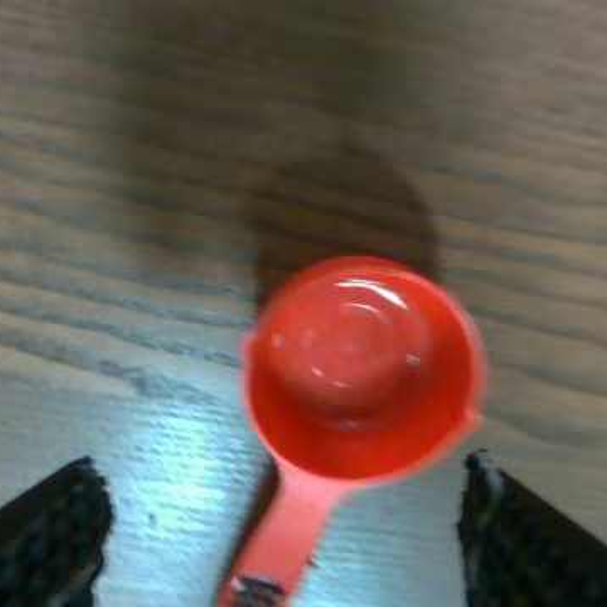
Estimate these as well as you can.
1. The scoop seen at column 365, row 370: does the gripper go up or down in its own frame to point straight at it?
Down
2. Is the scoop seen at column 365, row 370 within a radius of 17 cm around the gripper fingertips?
Yes
